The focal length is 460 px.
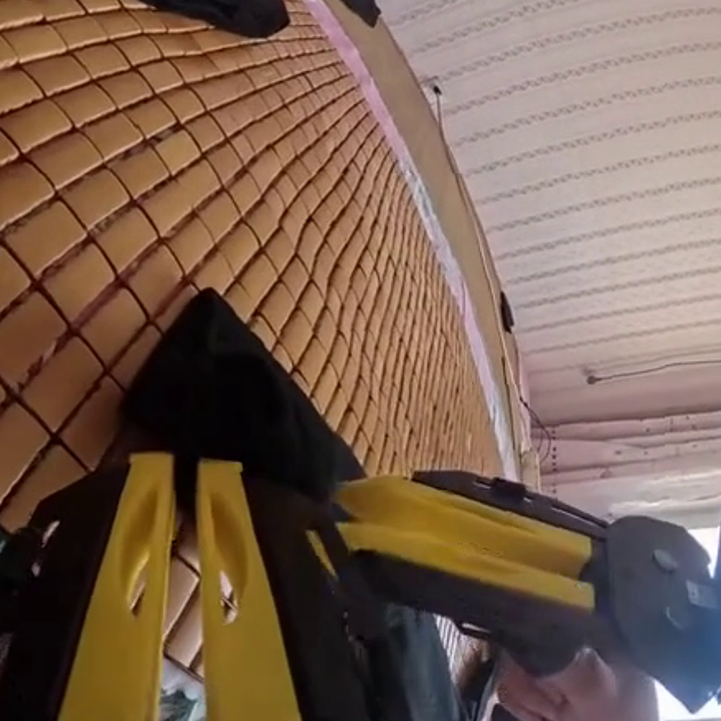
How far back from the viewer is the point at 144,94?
28.3 centimetres

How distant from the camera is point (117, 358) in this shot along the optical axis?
0.702ft

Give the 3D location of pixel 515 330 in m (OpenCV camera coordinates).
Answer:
(0.884, -0.185, 2.682)

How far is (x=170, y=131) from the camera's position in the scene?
0.297 meters

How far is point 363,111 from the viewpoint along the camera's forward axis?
0.868 m

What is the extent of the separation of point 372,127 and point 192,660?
0.911 metres

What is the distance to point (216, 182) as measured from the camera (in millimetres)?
331

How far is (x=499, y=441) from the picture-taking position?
1.431m

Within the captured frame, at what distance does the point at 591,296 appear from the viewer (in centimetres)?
247.9

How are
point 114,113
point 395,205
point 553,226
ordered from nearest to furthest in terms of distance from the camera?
point 114,113 < point 395,205 < point 553,226

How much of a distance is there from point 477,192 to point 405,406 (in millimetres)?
1938

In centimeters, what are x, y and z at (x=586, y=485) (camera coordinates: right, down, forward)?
(135.2, 64.2, 258.8)

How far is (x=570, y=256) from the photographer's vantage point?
7.813 ft

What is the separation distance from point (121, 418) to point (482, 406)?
110.9 cm

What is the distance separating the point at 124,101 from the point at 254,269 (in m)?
0.155

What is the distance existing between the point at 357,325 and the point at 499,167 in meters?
1.999

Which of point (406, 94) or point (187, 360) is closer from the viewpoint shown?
point (187, 360)

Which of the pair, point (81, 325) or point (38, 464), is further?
point (81, 325)

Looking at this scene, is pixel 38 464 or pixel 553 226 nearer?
pixel 38 464

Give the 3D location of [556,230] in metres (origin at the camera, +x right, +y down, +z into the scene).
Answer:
(1.008, -0.661, 2.311)

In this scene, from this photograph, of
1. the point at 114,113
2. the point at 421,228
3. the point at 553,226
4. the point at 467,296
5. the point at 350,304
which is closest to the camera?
the point at 114,113

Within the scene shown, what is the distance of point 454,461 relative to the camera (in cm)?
85.4

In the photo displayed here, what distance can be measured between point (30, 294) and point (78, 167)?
3.47 inches
